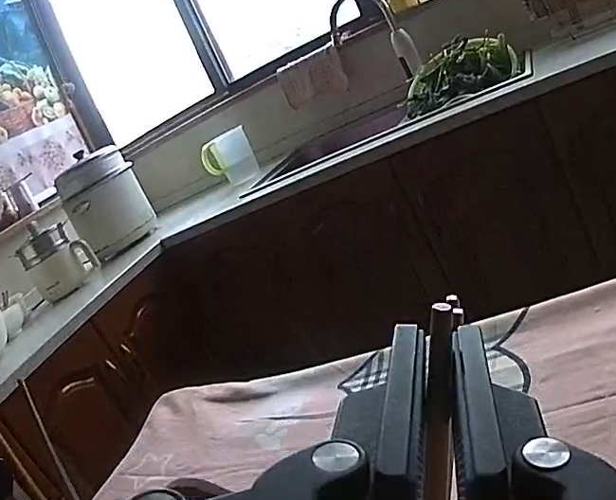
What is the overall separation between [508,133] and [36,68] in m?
2.02

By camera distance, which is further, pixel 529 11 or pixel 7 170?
pixel 7 170

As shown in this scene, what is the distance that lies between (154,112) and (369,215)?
1377mm

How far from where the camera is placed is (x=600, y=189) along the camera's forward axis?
115.2 cm

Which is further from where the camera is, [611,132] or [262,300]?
[262,300]

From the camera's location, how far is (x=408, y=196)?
1.32 m

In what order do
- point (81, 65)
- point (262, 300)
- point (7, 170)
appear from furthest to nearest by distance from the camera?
point (81, 65) → point (7, 170) → point (262, 300)

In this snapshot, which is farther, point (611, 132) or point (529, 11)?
point (529, 11)

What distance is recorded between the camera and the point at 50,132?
88.99 inches

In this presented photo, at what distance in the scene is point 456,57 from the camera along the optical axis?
138.8 centimetres

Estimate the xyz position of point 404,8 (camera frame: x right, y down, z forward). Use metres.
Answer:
(0.272, -0.723, 1.633)

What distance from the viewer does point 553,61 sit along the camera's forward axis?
1.21 metres

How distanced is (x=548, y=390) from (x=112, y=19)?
238.6cm

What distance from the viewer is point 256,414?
585 mm

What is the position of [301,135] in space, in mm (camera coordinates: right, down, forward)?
(-25, -380, 1939)

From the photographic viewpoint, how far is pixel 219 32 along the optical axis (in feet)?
7.00

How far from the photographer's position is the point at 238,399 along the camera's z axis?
631 mm

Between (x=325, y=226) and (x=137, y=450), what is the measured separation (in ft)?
2.90

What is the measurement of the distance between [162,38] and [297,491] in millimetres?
2391

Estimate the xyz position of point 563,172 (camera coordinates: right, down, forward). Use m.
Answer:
(0.548, -0.163, 1.166)

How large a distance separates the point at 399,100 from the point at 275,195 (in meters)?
0.56

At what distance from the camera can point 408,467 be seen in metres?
0.08

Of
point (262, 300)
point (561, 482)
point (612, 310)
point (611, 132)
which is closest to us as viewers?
point (561, 482)
